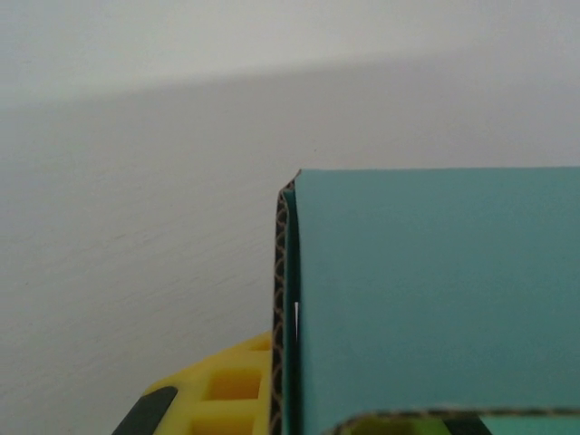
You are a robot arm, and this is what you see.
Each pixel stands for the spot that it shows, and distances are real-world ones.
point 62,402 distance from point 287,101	14.3 cm
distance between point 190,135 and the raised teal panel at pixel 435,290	11.1 cm
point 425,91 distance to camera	21.8 cm
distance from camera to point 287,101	16.8 cm
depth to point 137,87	13.7 cm
